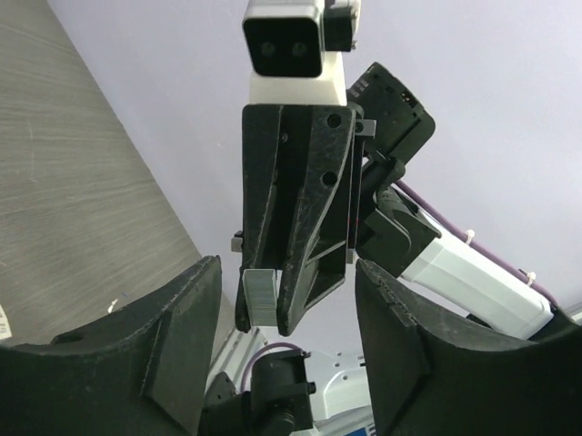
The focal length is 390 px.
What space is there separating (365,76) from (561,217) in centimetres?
57.0

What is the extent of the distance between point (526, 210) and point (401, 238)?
1.594ft

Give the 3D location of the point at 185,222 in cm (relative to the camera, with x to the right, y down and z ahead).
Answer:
(-20.2, 1.0, 75.3)

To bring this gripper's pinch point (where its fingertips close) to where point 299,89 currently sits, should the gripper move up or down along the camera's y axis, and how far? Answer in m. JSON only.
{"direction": "up", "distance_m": 0.095}

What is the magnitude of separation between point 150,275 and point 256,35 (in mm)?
429

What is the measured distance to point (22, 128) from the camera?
18.55 inches

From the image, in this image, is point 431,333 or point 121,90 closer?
point 431,333

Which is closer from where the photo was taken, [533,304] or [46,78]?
[533,304]

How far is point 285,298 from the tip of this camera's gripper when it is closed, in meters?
0.024

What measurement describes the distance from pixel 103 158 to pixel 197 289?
56.5 centimetres

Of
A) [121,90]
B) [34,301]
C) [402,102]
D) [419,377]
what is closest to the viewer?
[419,377]

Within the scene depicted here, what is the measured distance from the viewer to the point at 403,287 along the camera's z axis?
0.358ft

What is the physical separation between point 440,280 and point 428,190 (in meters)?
0.359

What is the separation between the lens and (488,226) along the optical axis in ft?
2.254

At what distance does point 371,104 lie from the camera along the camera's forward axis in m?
0.286

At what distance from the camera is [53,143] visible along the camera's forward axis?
1.670ft

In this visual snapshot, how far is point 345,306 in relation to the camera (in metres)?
0.762

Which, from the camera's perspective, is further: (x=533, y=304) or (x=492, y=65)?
(x=492, y=65)

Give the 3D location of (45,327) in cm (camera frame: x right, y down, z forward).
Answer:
(-22.6, 10.1, 36.0)

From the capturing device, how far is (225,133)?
2.369 ft

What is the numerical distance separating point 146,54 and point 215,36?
5.14 inches

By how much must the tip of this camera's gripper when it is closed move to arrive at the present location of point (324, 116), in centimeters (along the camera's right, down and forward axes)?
(1.9, -7.3, 6.0)

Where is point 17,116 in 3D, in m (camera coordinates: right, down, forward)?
(-0.330, -0.122, 0.472)

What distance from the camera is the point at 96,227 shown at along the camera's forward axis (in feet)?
1.651

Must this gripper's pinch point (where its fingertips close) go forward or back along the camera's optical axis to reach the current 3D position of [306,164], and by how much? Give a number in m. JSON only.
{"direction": "forward", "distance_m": 0.070}

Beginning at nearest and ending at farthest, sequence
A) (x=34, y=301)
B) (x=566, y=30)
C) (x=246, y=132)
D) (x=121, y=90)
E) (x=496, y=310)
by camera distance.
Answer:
(x=246, y=132), (x=34, y=301), (x=496, y=310), (x=566, y=30), (x=121, y=90)

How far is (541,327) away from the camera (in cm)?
39.8
